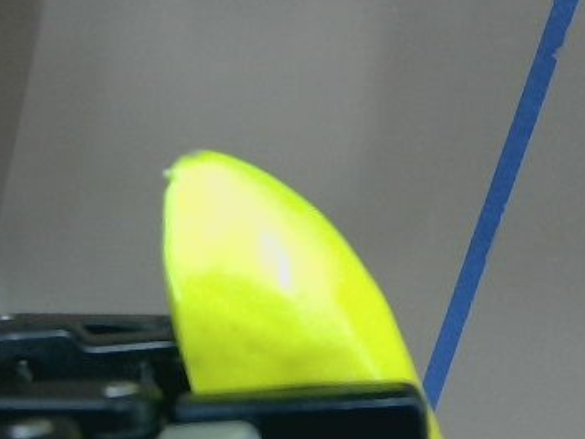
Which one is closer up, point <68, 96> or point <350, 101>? Point <350, 101>
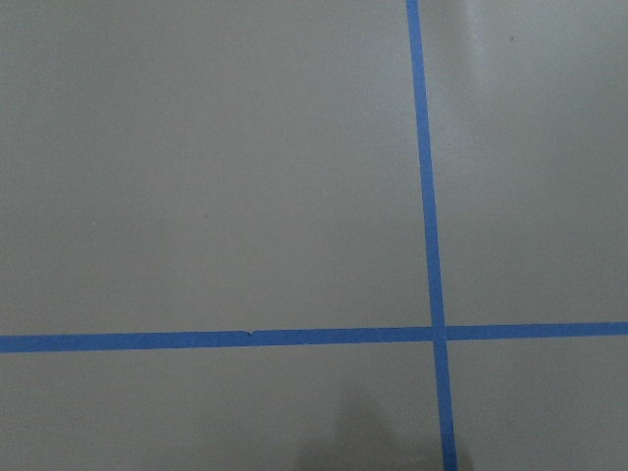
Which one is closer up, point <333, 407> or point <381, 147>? Point <333, 407>
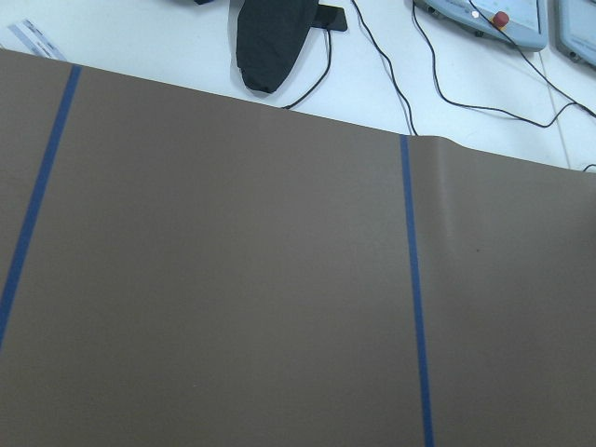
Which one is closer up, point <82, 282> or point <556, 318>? Point <82, 282>
